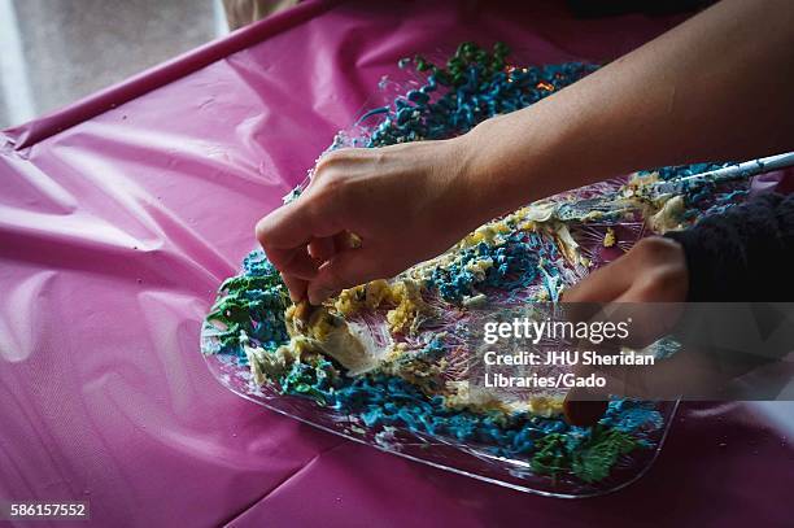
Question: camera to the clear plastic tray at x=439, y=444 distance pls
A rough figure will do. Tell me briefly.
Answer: Close to 78 centimeters.

